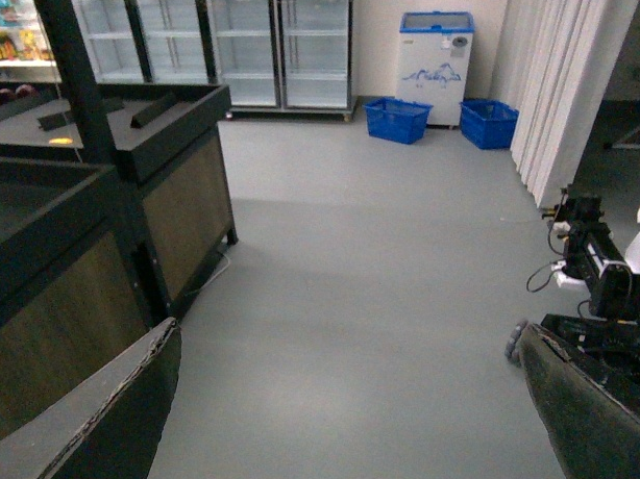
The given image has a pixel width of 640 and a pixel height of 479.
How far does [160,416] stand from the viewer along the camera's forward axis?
0.288ft

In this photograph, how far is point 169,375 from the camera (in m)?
0.091

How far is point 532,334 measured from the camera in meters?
0.096

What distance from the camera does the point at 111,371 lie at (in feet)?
0.254

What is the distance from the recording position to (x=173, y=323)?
96 millimetres

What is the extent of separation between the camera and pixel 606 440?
0.242 feet

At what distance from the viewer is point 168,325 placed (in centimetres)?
9.3

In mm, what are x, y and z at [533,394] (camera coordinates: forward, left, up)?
(95, -49, -36)

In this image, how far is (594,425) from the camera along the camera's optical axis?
7.6 centimetres

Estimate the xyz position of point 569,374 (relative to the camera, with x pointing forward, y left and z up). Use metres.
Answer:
(0.082, -0.050, -0.027)

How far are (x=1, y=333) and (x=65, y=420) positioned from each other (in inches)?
34.21

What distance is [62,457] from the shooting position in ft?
0.197

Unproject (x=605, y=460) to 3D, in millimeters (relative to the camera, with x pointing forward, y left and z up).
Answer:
(74, -51, -40)

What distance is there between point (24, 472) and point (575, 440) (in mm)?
95
